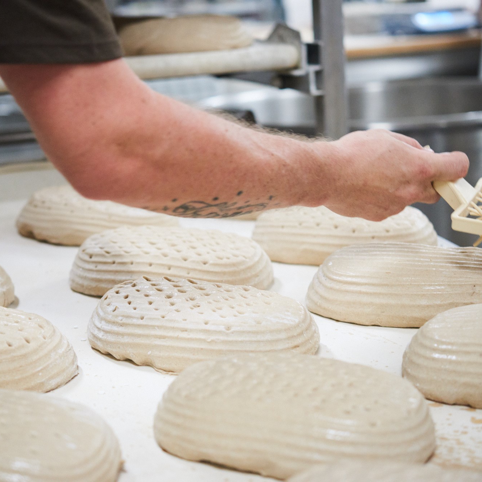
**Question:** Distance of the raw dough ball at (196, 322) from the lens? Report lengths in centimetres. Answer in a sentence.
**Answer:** The raw dough ball at (196, 322) is at a depth of 105.5 cm.

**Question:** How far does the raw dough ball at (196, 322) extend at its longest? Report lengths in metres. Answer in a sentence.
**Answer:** In the real world, the longest dimension of the raw dough ball at (196, 322) is about 0.240 m.

